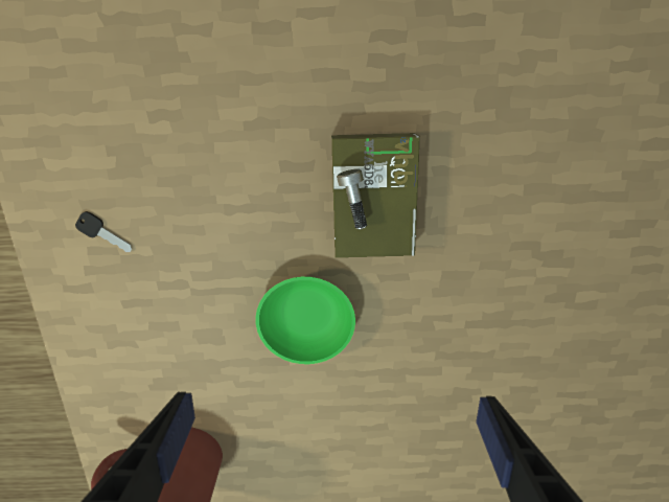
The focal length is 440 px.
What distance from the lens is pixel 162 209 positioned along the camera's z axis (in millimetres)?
367

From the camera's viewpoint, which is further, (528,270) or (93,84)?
(528,270)

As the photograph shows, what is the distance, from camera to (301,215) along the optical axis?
14.55 inches

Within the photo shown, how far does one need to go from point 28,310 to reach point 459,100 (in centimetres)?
152.5

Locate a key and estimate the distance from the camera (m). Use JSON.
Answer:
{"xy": [97, 228], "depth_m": 0.369}

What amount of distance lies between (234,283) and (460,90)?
245 mm

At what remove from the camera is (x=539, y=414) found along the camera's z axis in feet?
1.47

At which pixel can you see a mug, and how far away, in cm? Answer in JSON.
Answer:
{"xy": [187, 472], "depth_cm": 40.2}

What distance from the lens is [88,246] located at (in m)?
0.38

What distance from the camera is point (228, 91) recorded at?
1.096 ft

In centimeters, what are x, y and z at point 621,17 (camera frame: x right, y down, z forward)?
(20.7, -16.9, 31.9)

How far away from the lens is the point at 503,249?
382mm

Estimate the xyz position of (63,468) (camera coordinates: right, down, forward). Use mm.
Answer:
(-1000, 800, 1626)

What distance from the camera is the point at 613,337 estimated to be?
1.362 feet

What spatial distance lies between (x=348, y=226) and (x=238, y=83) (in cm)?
13.7

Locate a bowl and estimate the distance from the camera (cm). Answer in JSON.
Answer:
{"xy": [305, 320], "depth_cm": 40.1}

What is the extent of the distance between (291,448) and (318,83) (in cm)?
35.7

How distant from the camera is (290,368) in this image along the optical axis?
42.4 centimetres

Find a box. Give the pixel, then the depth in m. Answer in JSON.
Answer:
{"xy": [378, 194], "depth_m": 0.340}

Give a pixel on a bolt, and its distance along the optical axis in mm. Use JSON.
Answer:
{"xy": [353, 195], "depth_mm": 326}

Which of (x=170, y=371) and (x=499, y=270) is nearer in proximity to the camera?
(x=499, y=270)

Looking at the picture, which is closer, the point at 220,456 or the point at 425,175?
the point at 425,175
